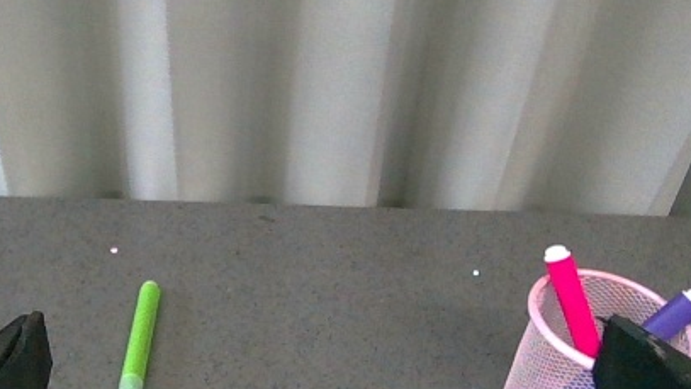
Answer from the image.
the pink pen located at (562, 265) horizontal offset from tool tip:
Right: 15.4 cm.
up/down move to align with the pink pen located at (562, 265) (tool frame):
Down: 13.8 cm.
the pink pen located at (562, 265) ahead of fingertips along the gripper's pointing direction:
21.2 cm.
